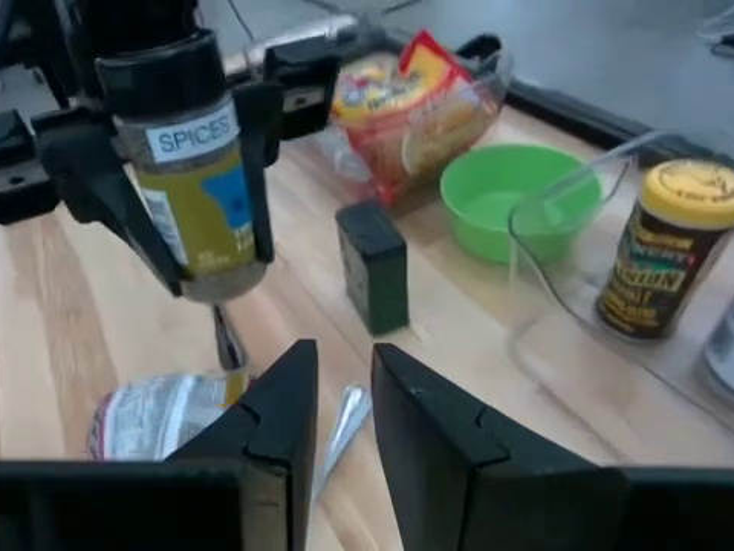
Can you tell how far the black lid at x=162, y=81 is from the camera? Answer in inches. A rough figure will do. Answer in a sentence. -> The camera is 7 inches from the black lid at x=162, y=81.
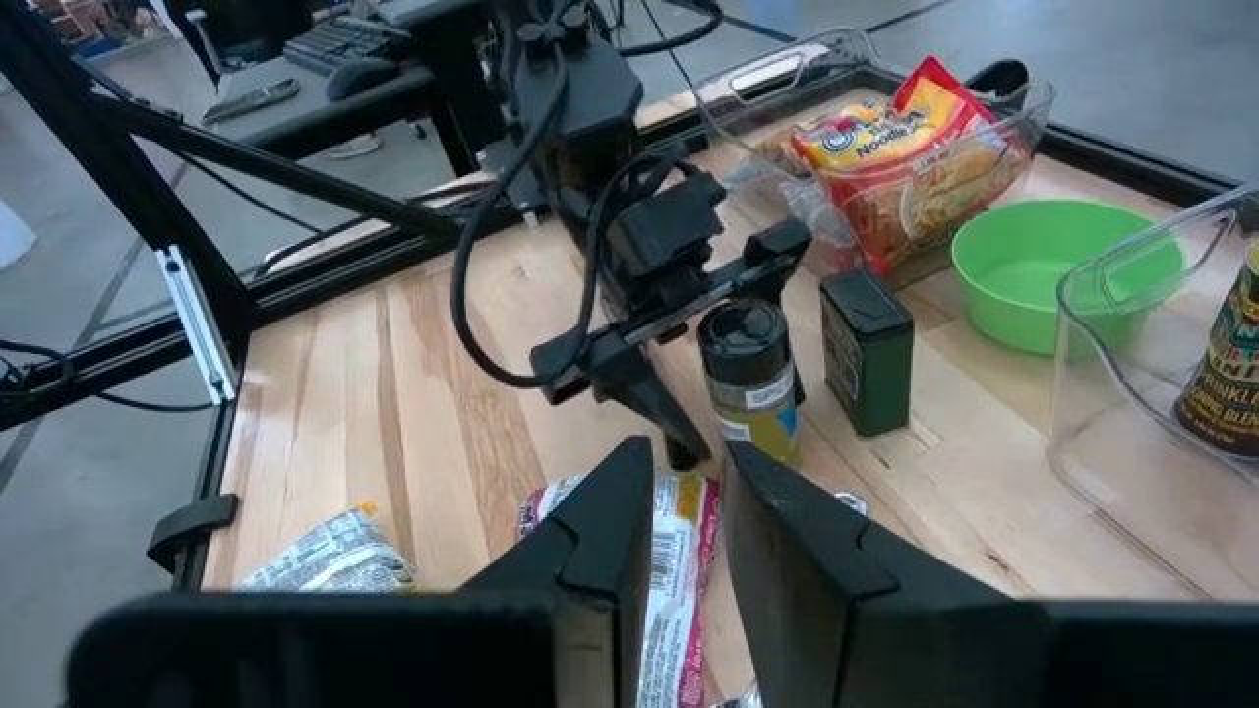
Can you tell how far the black lid at x=744, y=323 is from the camera? Answer in inches. A rough figure will do. Answer in a sentence. -> The camera is 12 inches from the black lid at x=744, y=323.
